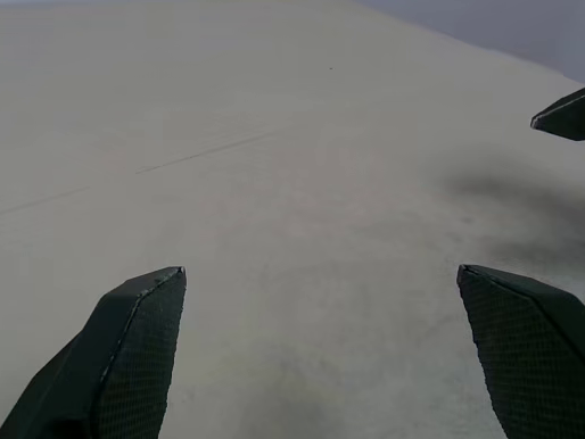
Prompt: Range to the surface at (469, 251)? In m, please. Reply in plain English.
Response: Along the camera's viewing axis, the surface at (469, 251) is 0.255 m out.

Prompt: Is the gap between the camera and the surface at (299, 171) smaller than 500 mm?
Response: Yes.

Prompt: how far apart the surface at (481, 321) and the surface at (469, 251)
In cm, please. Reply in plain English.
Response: The Euclidean distance from the surface at (481, 321) to the surface at (469, 251) measures 17.2 cm.

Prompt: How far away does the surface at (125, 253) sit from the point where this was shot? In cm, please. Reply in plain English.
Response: In this image, the depth of the surface at (125, 253) is roughly 22.3 cm.

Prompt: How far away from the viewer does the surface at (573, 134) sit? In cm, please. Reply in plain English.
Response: Measured from the camera, the surface at (573, 134) is 23.7 cm away.

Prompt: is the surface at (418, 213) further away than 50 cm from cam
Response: No.

